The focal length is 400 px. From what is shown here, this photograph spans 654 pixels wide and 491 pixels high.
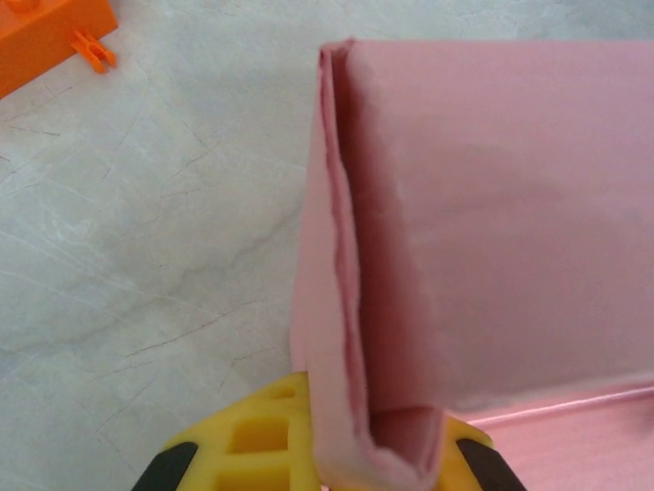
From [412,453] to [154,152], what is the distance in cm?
12.6

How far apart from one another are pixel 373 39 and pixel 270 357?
0.136 meters

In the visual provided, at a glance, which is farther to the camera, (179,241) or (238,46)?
(238,46)

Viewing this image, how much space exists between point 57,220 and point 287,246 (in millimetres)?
75

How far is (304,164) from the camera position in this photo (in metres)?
0.149

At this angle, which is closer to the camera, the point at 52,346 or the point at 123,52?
the point at 52,346

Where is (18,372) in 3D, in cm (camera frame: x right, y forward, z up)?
(-8.8, 11.5, -3.7)

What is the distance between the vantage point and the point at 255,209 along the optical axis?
0.141 meters

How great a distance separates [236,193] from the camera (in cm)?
14.1

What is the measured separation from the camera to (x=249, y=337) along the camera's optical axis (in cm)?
12.8

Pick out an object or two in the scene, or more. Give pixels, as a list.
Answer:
- box (480, 224)

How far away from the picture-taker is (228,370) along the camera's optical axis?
4.88 inches

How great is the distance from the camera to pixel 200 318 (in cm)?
12.7

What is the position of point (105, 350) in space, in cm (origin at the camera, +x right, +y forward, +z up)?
(-6.5, 12.1, -3.1)

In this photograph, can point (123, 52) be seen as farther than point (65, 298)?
Yes

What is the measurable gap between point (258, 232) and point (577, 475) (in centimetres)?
13.4

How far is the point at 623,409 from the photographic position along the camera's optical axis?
142 millimetres

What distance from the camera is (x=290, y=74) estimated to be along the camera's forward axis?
0.159 metres
